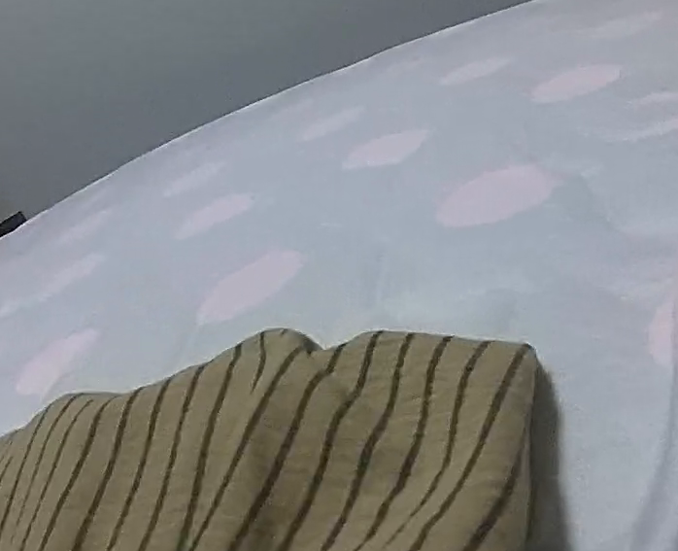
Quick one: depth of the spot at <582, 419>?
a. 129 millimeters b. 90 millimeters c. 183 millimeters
c
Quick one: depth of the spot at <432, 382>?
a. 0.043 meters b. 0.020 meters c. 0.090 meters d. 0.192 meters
d
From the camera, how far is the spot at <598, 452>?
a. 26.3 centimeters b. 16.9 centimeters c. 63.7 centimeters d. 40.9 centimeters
b
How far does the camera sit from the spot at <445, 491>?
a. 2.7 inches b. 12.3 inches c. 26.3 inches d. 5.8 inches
d
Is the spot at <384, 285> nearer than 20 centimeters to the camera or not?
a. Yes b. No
b
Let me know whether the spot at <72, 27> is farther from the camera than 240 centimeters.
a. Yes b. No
b
